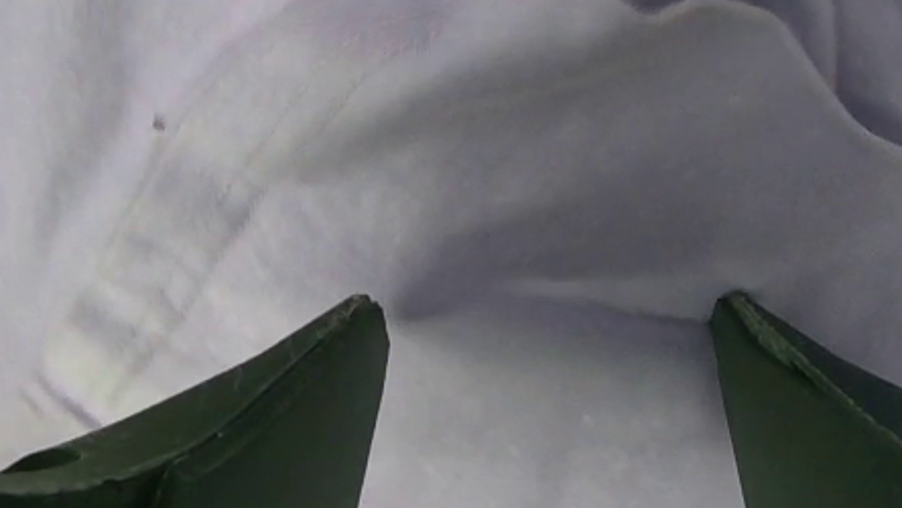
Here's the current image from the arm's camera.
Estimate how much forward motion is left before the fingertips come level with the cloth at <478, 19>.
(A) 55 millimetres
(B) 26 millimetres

(B) 26 millimetres

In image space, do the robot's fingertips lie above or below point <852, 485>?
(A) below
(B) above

(B) above

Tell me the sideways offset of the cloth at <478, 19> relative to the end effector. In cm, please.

1.1 centimetres to the left.

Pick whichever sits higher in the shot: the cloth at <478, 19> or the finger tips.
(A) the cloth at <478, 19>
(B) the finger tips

(A) the cloth at <478, 19>

